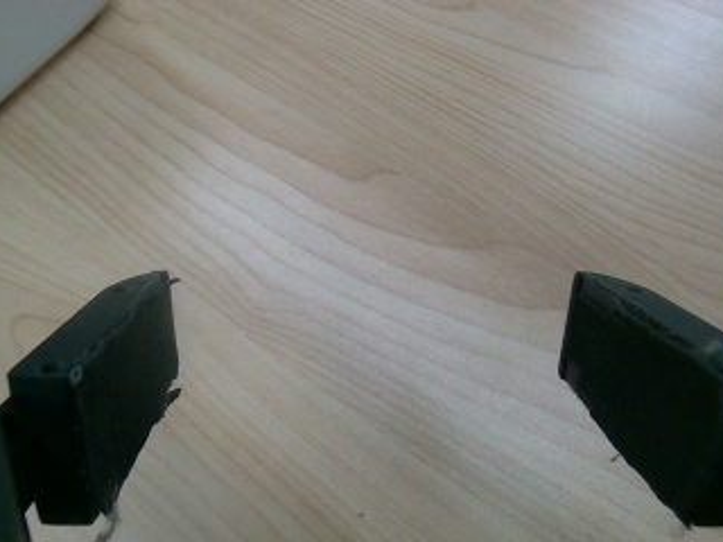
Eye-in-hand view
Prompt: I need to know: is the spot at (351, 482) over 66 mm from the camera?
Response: Yes

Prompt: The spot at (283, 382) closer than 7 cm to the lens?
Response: No

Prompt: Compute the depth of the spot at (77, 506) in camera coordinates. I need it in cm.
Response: About 6.5 cm

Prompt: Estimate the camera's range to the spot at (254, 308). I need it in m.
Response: About 0.173 m

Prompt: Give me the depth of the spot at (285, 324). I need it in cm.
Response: About 17.1 cm

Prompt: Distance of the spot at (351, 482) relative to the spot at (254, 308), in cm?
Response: About 6.6 cm

